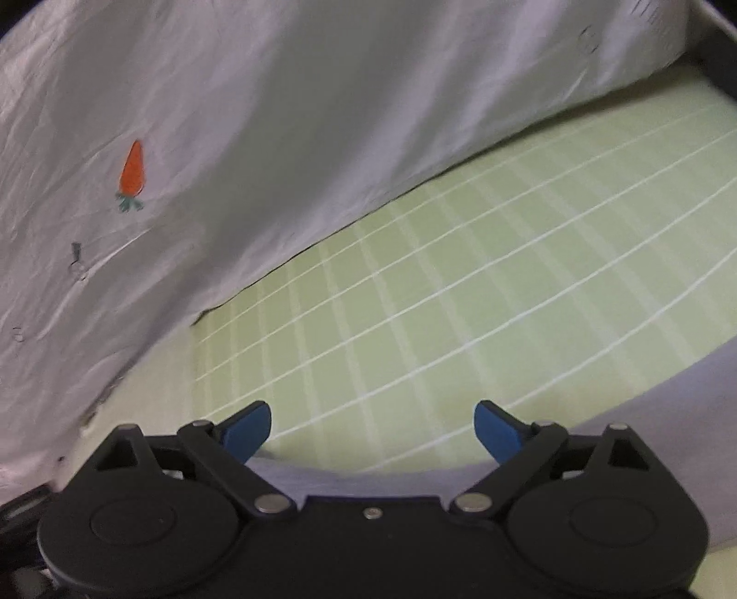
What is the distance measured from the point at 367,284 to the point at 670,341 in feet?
0.745

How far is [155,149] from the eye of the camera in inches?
7.78

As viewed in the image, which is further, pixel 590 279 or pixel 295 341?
pixel 295 341

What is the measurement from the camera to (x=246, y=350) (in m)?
0.302

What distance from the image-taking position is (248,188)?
0.817ft

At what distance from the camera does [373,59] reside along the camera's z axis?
20.4 cm

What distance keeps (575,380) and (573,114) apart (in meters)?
0.287

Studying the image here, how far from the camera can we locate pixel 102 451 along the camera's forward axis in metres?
0.063

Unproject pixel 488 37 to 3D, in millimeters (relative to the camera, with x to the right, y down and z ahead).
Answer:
(92, -229, 201)

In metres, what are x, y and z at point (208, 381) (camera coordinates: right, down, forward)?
(-0.163, 0.062, 0.309)

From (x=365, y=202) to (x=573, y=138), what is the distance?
217 millimetres

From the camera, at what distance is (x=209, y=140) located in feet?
0.682

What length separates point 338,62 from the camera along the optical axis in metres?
0.197

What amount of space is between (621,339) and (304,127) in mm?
263

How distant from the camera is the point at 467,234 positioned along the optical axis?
0.263 meters

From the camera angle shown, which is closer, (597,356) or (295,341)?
(597,356)

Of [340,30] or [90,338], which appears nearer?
[340,30]

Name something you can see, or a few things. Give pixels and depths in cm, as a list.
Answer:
- green mat (461, 277): 24.7 cm
